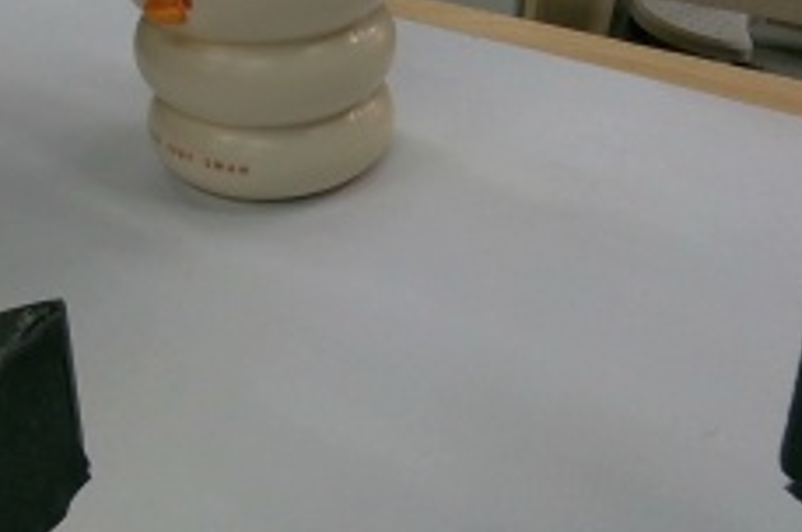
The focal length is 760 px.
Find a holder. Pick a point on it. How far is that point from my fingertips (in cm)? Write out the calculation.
Where the fingertips would meet: at (423, 323), depth: about 11.2 cm
Holder: at (260, 43), depth: about 26.1 cm
Ahead = object depth - fingertip depth = 26.1 - 11.2 = 14.9 cm
Right of the fingertips: about -4.4 cm
Down from the fingertips: about -8.7 cm
Straight-line distance = sqrt(ahead^2 + right^2 + down^2) = sqrt(14.9^2 + (-4.4)^2 + (-8.7)^2) = 17.8 cm
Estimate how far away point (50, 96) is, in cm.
37.8
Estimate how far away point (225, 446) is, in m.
0.210
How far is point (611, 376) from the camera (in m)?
0.231
